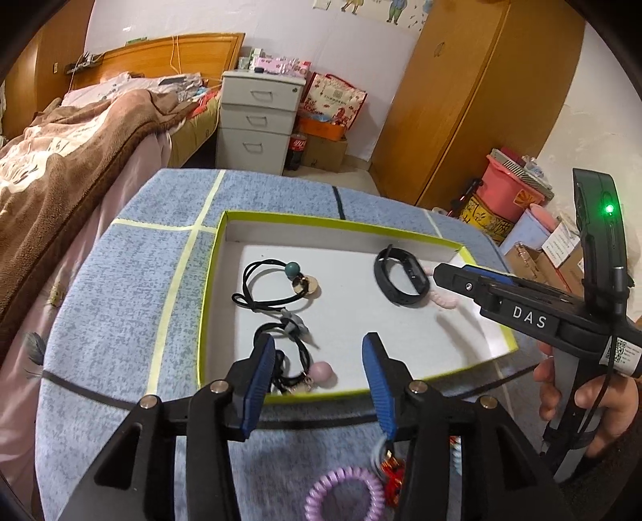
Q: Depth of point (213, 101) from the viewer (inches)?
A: It's about 35.9 inches away.
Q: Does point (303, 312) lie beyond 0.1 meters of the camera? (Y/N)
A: Y.
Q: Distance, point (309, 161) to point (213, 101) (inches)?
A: approx 28.2 inches
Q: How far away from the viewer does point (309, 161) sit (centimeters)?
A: Looks like 144.0 centimeters.
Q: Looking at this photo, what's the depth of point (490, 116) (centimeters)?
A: It's 67.0 centimeters away.
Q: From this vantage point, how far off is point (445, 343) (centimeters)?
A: Maybe 20.3 centimeters.
